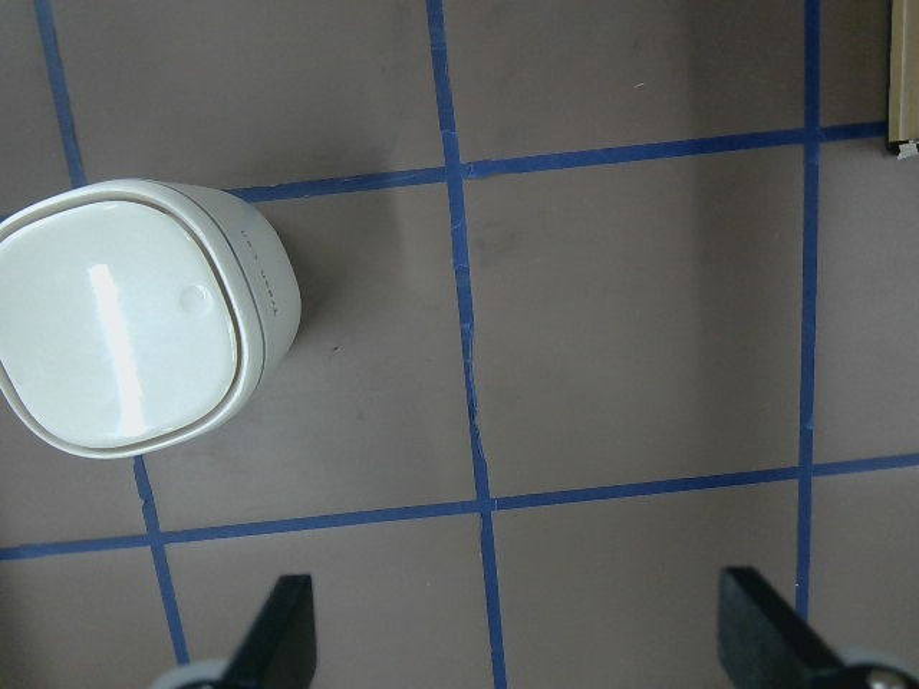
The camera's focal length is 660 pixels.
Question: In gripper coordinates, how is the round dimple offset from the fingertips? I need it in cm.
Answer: 13.9 left, 6.5 up, 16.1 forward

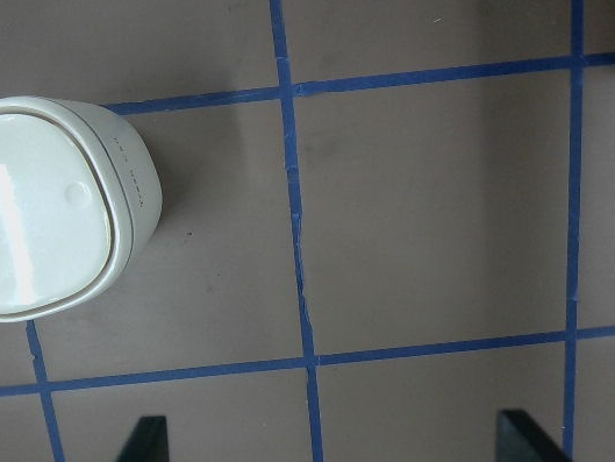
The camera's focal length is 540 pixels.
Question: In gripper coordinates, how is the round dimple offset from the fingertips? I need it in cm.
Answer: 13.6 left, 6.3 up, 16.2 forward

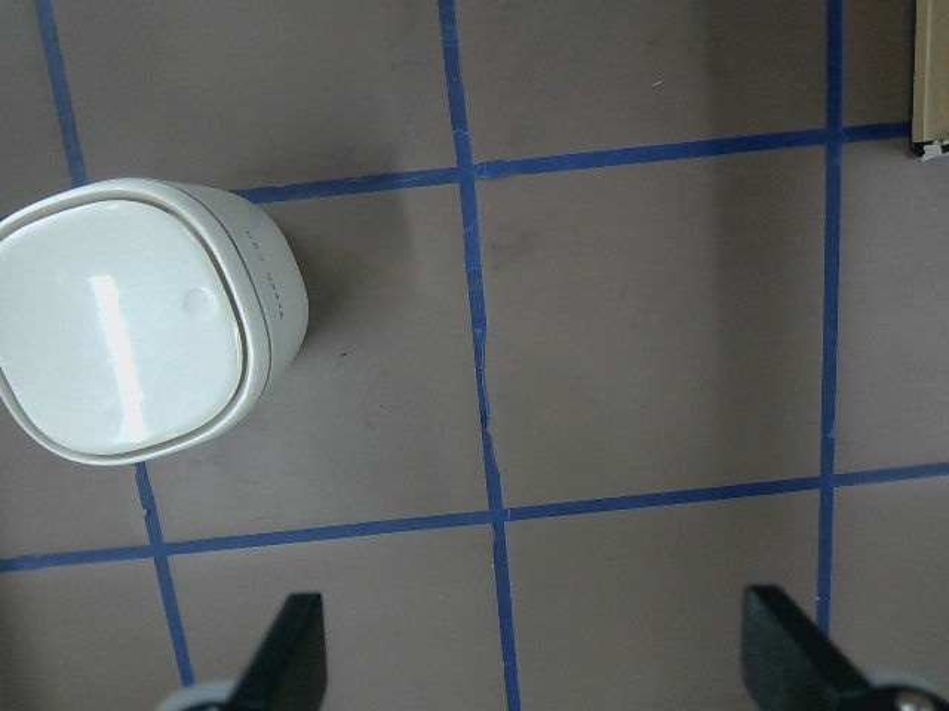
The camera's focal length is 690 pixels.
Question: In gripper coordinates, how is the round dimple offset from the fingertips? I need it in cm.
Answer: 14.0 left, 6.9 up, 16.2 forward

